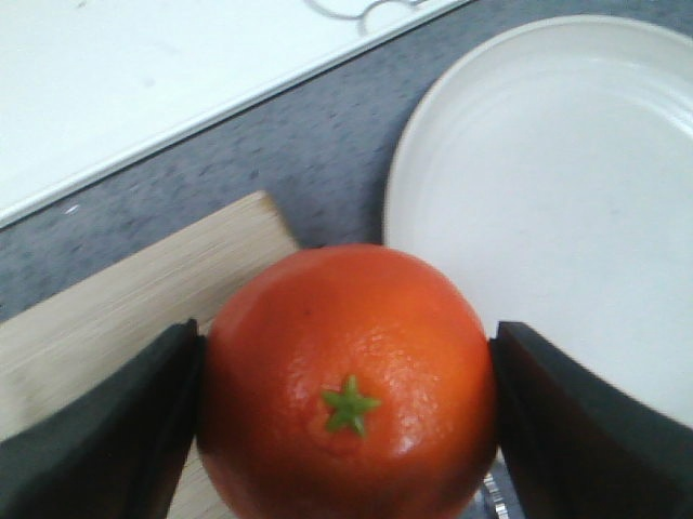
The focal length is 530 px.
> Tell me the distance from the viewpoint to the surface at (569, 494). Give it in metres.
0.082
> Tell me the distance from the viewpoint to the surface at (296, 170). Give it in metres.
0.226
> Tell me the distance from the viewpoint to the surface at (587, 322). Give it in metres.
0.221
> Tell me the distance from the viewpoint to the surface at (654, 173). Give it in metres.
0.249
